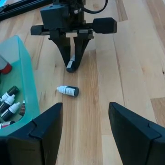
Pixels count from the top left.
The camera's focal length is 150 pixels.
[INFO] end effector advance needed to reach the flat green tray at column 24, row 69: 22.3cm
[INFO] left or right from the jaws to the flat green tray at column 24, row 69: Left
